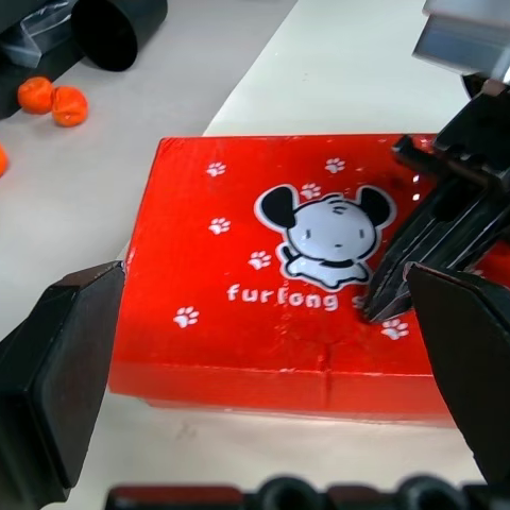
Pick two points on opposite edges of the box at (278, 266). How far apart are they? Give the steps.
Actual size: about 15.7 cm
Opposite edges: (278, 137), (278, 410)
Apparent size = 410 - 137 = 273 px
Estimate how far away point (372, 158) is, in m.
0.241
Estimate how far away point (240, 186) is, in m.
0.238
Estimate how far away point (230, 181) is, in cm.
24.1
